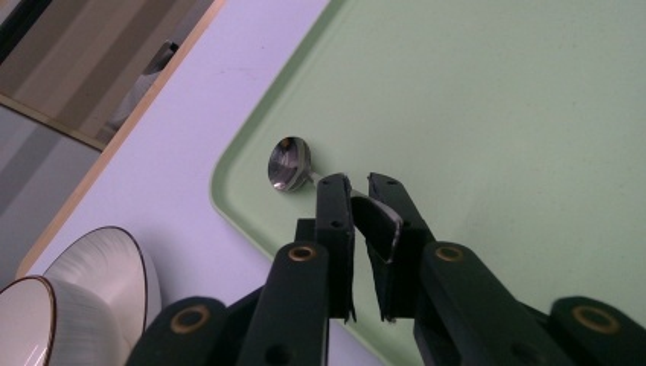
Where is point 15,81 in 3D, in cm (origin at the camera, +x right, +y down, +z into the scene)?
(-96.5, -31.9, 103.1)

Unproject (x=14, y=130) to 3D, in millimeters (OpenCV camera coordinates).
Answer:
(-987, -169, 1049)

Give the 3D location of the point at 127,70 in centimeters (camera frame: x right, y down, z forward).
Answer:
(-75.4, -43.1, 126.1)

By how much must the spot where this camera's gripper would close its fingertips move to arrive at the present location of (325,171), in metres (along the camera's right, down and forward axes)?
(-0.009, -0.015, 0.093)

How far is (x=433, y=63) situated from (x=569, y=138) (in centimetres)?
8.6

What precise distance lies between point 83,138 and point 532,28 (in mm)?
1425

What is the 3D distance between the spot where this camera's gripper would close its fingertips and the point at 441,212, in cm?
6.6

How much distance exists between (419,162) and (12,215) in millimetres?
1453

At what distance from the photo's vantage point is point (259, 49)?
313 millimetres

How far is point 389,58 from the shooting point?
0.718 ft

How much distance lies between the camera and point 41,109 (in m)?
1.094

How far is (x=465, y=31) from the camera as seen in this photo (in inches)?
7.73

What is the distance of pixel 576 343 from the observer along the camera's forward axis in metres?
0.051

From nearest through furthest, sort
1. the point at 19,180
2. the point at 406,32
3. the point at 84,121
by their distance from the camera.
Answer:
the point at 406,32, the point at 19,180, the point at 84,121

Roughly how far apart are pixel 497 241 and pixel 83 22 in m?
1.432

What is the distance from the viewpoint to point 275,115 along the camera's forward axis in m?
0.255

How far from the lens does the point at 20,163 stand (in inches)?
42.66

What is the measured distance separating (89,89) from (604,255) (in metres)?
1.471

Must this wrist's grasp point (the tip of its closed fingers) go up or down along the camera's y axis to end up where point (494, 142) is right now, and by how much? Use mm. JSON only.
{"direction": "up", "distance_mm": 27}

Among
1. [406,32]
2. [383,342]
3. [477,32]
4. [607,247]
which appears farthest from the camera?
[406,32]

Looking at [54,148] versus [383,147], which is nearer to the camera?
[383,147]

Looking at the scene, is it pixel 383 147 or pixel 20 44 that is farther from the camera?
pixel 20 44

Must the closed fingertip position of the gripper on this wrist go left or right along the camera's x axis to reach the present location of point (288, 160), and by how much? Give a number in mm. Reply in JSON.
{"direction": "left", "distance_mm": 31}

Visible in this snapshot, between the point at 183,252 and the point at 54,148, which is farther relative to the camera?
the point at 54,148

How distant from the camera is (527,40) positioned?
17.3 cm

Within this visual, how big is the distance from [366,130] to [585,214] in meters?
0.116

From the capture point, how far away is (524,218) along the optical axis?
0.140 meters
